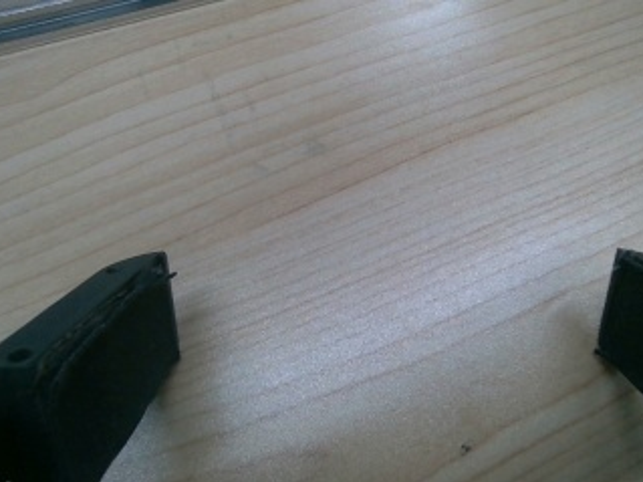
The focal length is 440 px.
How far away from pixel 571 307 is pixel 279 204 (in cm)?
7.5

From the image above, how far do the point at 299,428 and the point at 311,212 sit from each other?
0.051m

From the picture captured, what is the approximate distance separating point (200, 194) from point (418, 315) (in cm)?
6.4

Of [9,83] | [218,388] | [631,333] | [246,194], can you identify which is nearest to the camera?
[631,333]

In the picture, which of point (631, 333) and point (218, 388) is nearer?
point (631, 333)

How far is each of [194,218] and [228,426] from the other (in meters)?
0.052

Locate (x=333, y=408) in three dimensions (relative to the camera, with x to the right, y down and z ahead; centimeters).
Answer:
(0.3, 3.5, 9.2)

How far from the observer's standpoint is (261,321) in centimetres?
10.1

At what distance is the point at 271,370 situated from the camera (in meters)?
0.096

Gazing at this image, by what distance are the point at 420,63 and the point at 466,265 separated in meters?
0.068

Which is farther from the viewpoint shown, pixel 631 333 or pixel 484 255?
pixel 484 255

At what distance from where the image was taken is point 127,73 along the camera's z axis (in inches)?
5.46

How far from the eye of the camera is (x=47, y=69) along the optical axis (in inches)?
5.56

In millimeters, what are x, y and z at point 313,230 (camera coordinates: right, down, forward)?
(-2, -3, 111)

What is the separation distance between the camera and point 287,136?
12.5 cm

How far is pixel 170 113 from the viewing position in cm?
13.1

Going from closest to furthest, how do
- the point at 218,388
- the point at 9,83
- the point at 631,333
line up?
the point at 631,333 → the point at 218,388 → the point at 9,83

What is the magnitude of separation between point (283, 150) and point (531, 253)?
0.070 metres

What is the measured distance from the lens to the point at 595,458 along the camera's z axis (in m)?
0.084

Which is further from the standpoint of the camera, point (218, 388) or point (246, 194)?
point (246, 194)

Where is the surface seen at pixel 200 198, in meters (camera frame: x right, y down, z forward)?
(-0.032, -0.011, 0.117)

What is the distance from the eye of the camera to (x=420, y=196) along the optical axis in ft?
0.372

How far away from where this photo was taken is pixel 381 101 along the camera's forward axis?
0.128 m
